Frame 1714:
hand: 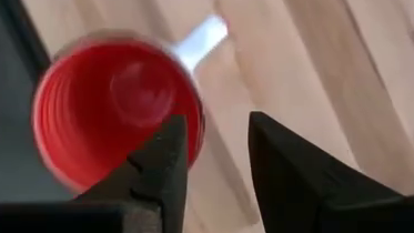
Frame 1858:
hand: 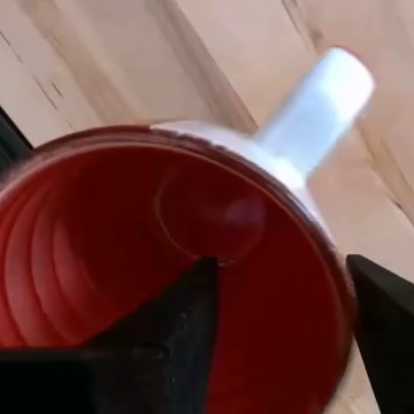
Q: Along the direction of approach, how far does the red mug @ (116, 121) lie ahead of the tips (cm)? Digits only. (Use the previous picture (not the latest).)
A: 13.9
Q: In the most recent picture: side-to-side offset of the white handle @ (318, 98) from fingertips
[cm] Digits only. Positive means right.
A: +0.5
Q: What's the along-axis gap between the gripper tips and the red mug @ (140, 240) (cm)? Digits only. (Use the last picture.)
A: 3.4
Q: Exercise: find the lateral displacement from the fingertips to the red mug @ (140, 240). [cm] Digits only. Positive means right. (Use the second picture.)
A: -5.2
